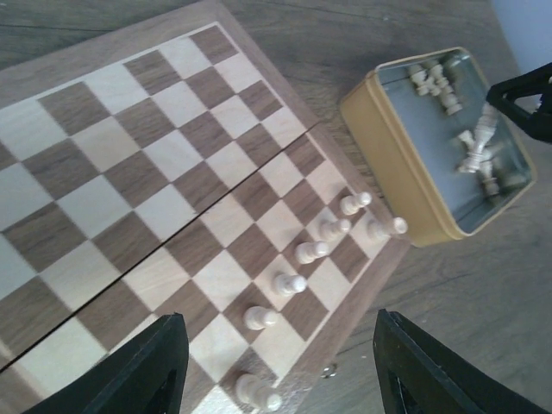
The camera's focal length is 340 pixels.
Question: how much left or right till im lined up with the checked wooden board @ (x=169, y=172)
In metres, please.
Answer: 0.076 m to the left.

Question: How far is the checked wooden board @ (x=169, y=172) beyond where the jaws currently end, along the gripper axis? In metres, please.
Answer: 0.149 m.

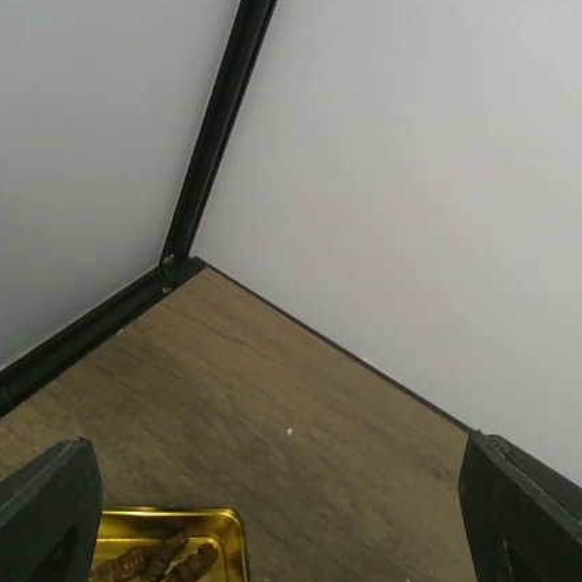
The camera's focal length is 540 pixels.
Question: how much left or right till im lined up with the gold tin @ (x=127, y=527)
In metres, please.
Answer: 0.115 m to the left.

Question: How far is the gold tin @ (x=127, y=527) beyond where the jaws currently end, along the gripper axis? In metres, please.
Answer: 0.216 m.

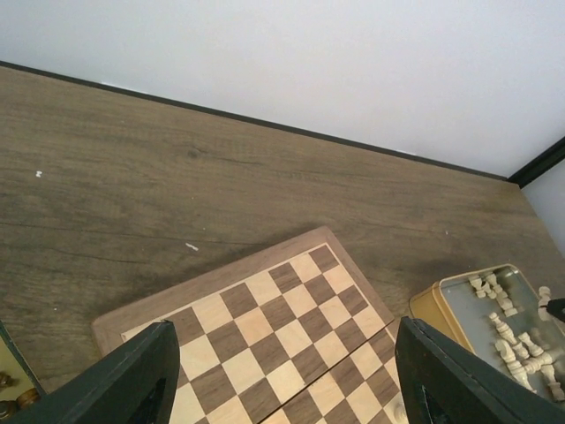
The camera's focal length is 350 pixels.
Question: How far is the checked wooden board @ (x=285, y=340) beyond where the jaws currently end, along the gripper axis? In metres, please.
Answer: 0.189 m.

